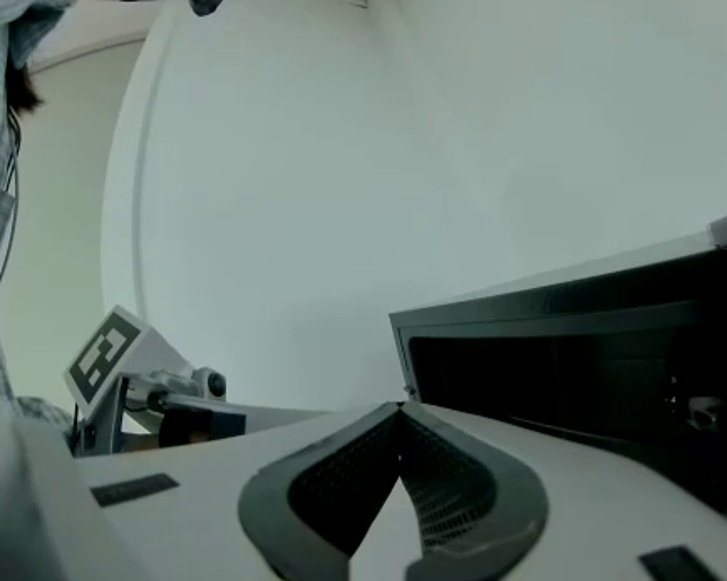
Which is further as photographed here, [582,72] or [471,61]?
[471,61]

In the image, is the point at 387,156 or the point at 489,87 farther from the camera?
the point at 387,156

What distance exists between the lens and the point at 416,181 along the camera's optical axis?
2.439 ft

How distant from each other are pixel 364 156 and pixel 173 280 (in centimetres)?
61.5

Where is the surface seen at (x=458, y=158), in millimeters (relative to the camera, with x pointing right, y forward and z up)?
(306, 738, 443)

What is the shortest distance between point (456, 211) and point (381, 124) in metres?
0.388

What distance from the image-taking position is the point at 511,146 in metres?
0.527

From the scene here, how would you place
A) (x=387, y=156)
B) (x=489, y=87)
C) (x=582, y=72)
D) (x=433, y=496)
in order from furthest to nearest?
(x=387, y=156) → (x=489, y=87) → (x=582, y=72) → (x=433, y=496)

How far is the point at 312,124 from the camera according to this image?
68.6cm

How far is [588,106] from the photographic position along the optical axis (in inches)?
12.21

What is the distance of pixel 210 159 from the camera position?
59.9cm

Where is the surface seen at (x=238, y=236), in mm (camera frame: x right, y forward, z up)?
(-309, 595, 128)

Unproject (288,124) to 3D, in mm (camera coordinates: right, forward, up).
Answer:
(-235, 668, 489)

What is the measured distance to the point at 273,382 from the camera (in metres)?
0.568

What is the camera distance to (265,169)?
633 millimetres

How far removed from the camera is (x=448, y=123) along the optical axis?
2.404 ft

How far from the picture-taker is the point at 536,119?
1.421 feet

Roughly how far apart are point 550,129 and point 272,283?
743mm

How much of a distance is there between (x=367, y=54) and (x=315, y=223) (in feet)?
2.614

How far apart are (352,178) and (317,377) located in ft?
1.785

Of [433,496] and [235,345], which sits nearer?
[433,496]

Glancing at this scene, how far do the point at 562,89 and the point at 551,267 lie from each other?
419 mm

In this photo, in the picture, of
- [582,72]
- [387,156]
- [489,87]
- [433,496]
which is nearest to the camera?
[433,496]
